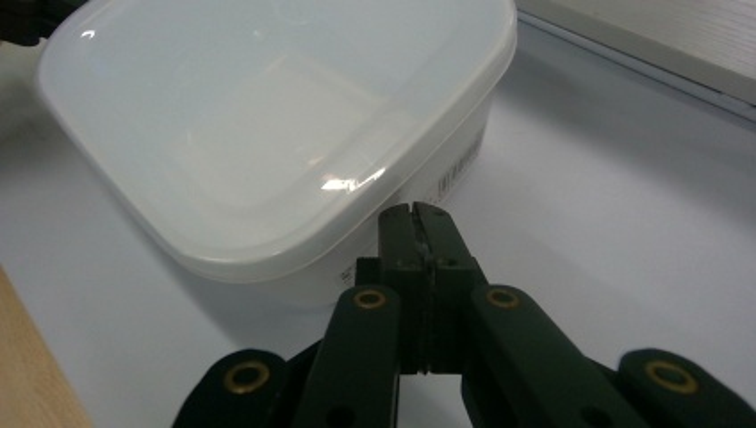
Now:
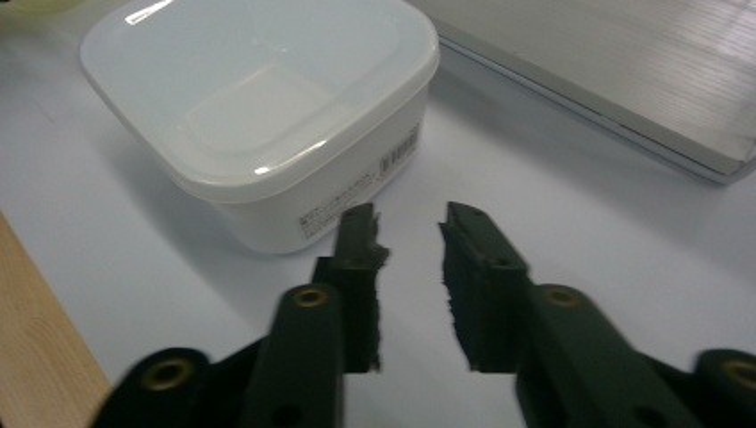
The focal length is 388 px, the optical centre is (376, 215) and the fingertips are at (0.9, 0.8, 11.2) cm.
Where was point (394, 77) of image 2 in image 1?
[460, 75]
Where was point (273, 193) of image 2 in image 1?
[310, 261]
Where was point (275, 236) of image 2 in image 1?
[317, 290]
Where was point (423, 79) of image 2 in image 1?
[499, 69]
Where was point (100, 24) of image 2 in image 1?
[58, 40]
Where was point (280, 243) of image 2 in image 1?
[323, 294]
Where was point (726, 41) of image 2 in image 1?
out of view
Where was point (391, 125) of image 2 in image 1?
[459, 135]
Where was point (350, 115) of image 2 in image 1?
[410, 129]
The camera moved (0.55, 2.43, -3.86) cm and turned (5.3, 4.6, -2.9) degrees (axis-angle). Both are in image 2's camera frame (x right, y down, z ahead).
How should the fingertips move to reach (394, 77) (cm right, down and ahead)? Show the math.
Same point in image 1: (460, 75)
Lens distortion: small
With the camera's turn undone = (460, 75) rotated by (-5.3, -4.6, 2.9) degrees = (432, 119)
Disparity in y = 119 − 77 = 42 px
Pixels from centre = 119 − 215 = -96 px
Depth = (focal length × move down − pixels from centre × move ahead) / disparity = (388 × 2.43 − (-96) × (-3.86)) / 42 = (942.84 − 370.56) / 42 = 572.28 / 42 = 13.6 cm
Right of the camera = (x − centre x) × depth / focal length = (394 − 376) × 13.6 / 388 = 0.6 cm
Down from the camera = (y − centre y) × depth / focal length = (77 − 215) × 13.6 / 388 = -4.8 cm
From the fingertips = (right, down, depth) − fingertips = (0.6, -4.8, 13.6) − (0.9, 0.8, 11.2) = (-0.3, -5.6, 2.4) cm
Between the fingers? no
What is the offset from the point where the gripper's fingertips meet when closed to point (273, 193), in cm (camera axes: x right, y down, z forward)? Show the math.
Same point in image 1: (310, 261)
Lens distortion: small
With the camera's turn undone = (310, 261) rotated by (-5.3, -4.6, 2.9) degrees = (273, 295)
Disparity in y = 295 − 193 = 102 px
Pixels from centre = 295 − 215 = 80 px
Depth = (focal length × move down − pixels from centre × move ahead) / disparity = (388 × 2.43 − 80 × (-3.86)) / 102 = (942.84 − (-308.8)) / 102 = 1251.64 / 102 = 12.3 cm
Right of the camera = (x − centre x) × depth / focal length = (273 − 376) × 12.3 / 388 = -3.3 cm
Down from the camera = (y − centre y) × depth / focal length = (193 − 215) × 12.3 / 388 = -0.7 cm
From the fingertips = (right, down, depth) − fingertips = (-3.3, -0.7, 12.3) − (0.9, 0.8, 11.2) = (-4.2, -1.5, 1.1) cm
Between the fingers? maybe
